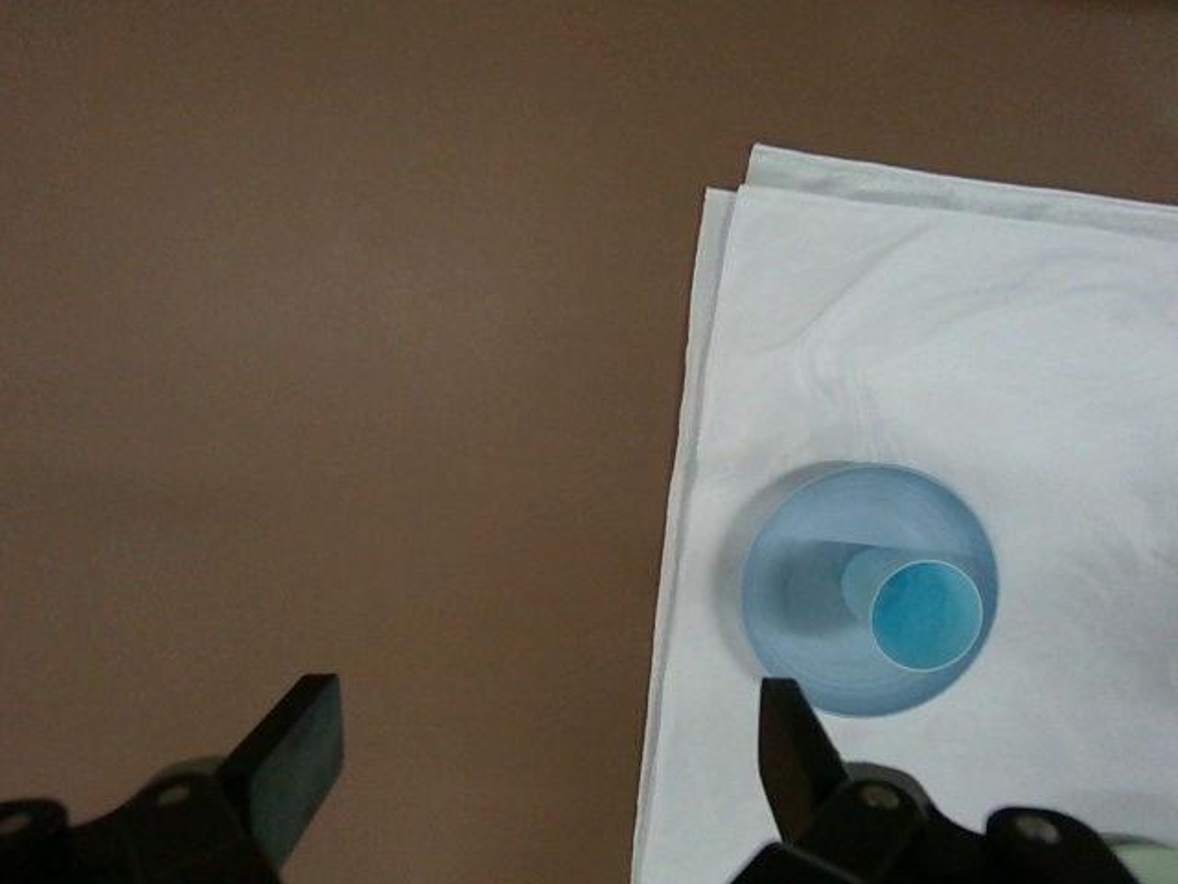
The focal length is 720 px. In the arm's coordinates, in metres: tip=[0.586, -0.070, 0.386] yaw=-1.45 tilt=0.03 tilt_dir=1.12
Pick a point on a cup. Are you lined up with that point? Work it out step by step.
Cup: at (913, 599)
Going straight down, the gripper lands at: (593, 492)
Gap right in the image ≈ 0.237 m
Gap up in the image ≈ -0.080 m
Image right, in the arm's axes = (cos(yaw), sin(yaw)) = (cos(-1.45), sin(-1.45)) = (0.121, -0.993)
Image up, in the arm's axes = (-sin(yaw), cos(yaw)) = (0.993, 0.121)
Move = gap right × image right + gap up × image up = 0.237 × (0.121, -0.993) + (-0.080) × (0.993, 0.121) = (-0.051, -0.245) m
New position = tip + move = (0.586, -0.070) + (-0.051, -0.245) = (0.535, -0.315) m
Distance to move = √((-0.051)² + (-0.245)²) = 0.250 m
Lined up (within 0.02 m)? 0.250 ≥ 0.02, so no
